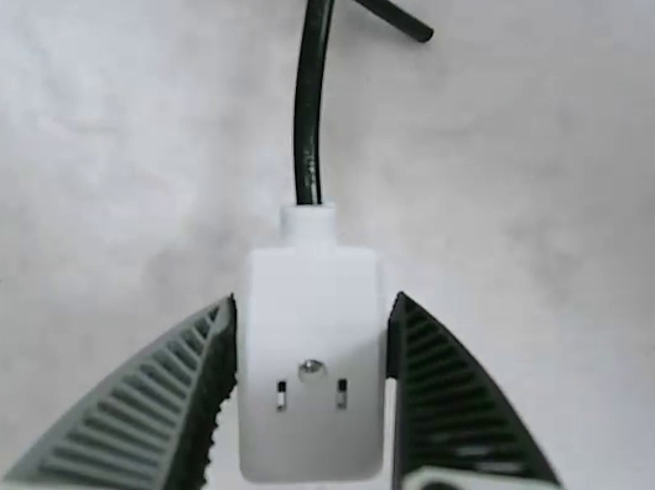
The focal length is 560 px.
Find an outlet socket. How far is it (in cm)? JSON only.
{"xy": [310, 344], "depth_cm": 11.3}
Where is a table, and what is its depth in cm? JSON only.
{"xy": [67, 165], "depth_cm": 14.7}
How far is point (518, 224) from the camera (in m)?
0.147
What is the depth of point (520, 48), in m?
0.131
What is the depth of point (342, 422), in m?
0.112
